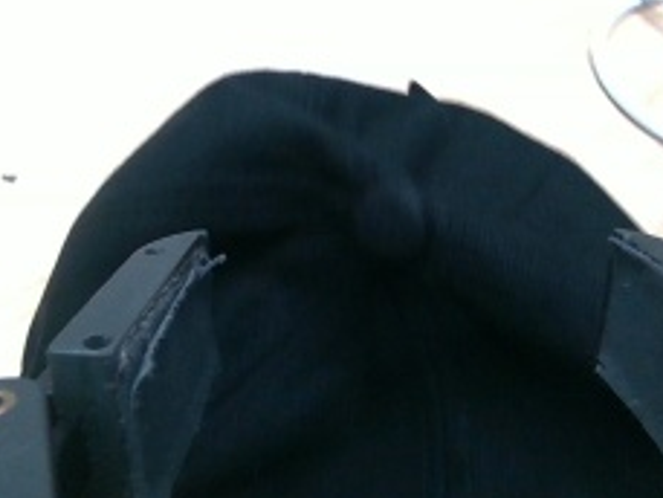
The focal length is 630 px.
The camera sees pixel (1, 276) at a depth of 227 mm.
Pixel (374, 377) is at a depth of 164 mm.
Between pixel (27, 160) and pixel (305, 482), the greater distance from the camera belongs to pixel (27, 160).
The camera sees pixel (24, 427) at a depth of 61 mm.
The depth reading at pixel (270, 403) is 159 mm.
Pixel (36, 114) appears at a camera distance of 277 mm.
